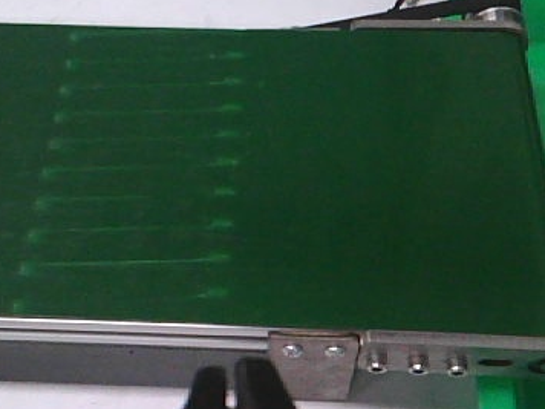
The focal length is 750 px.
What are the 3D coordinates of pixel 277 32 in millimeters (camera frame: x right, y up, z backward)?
(2, 79, -352)

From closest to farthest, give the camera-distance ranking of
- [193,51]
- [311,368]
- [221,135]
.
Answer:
1. [311,368]
2. [221,135]
3. [193,51]

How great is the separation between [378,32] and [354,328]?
14.7 cm

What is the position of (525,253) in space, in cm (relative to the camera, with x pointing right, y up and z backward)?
(9.6, -1.9, -29.3)

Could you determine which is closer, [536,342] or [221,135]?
[536,342]

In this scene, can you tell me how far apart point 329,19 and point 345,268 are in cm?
21.5

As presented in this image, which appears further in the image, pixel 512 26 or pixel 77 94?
pixel 512 26

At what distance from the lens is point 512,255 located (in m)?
0.29

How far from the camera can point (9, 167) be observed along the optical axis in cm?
30.9

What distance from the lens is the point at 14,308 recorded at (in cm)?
27.7

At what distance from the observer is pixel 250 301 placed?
28.0 centimetres

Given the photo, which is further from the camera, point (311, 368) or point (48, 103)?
point (48, 103)

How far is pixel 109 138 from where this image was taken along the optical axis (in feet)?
1.04

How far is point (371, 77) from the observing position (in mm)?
339

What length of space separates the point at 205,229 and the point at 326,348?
0.07 metres

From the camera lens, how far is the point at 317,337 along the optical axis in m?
0.28

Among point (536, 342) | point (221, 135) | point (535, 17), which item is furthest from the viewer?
point (535, 17)

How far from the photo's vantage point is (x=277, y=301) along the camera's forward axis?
281mm

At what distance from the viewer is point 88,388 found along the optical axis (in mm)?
333

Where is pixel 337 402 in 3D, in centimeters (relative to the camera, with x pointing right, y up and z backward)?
(2.8, -8.7, -33.2)

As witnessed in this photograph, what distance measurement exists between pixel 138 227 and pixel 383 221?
3.81 inches

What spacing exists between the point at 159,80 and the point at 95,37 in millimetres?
41
